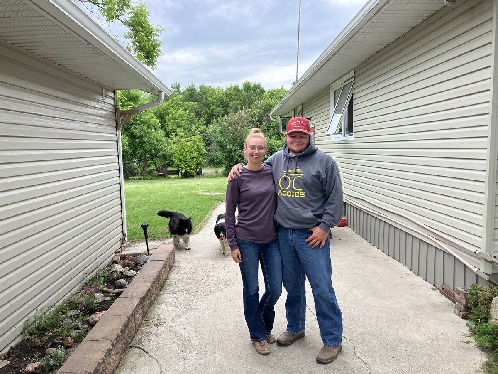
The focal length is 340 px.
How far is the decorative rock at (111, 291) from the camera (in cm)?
410.5
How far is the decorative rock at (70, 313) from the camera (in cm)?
351.0
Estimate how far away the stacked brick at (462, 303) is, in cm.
342.0
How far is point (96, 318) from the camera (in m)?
3.322
